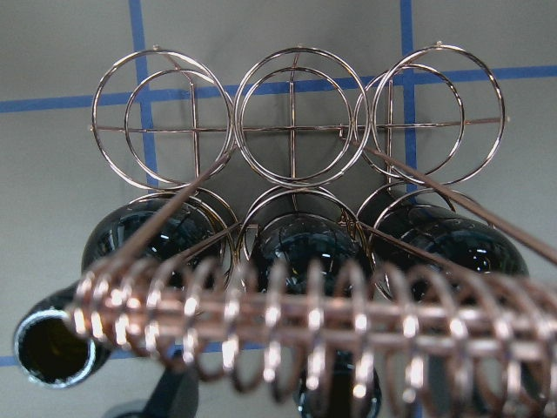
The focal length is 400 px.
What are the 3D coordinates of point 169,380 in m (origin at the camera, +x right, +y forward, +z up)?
(-0.035, 0.124, -0.054)

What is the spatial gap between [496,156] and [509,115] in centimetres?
3.9

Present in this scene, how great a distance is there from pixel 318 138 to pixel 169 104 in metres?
0.137

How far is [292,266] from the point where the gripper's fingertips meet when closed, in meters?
0.053

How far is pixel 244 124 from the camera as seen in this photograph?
363 mm

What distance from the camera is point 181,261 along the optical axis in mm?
191

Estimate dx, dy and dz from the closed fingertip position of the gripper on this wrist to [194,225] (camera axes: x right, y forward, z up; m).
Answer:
(-0.060, 0.060, 0.050)

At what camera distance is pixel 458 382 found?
3.98 inches

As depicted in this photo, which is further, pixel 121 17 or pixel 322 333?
pixel 121 17

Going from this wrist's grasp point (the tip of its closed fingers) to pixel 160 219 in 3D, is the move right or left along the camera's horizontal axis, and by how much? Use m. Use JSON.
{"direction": "left", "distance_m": 0.071}

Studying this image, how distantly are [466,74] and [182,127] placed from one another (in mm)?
260

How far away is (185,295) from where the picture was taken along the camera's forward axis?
6.1 centimetres

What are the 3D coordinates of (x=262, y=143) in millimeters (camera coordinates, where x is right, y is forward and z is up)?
(-20, 366, 57)

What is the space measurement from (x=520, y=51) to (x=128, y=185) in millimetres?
374

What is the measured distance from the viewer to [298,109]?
36.2 cm

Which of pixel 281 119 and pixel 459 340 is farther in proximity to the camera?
pixel 281 119

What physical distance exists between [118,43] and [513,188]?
0.381 metres

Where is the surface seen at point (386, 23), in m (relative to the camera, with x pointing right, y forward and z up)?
(0.091, 0.355, 0.161)

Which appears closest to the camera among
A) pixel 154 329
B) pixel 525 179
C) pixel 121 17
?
pixel 154 329

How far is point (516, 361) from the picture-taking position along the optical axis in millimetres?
76

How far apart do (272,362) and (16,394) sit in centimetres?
44.4

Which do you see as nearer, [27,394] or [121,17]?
[121,17]

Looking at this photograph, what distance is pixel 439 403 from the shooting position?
0.139 metres

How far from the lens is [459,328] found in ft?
0.252

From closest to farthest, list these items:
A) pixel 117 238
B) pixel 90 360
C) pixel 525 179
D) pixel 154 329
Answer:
pixel 154 329 → pixel 90 360 → pixel 117 238 → pixel 525 179

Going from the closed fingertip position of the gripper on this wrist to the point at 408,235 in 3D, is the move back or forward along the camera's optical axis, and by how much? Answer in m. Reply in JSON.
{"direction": "forward", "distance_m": 0.079}

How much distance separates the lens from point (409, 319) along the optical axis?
0.072 metres
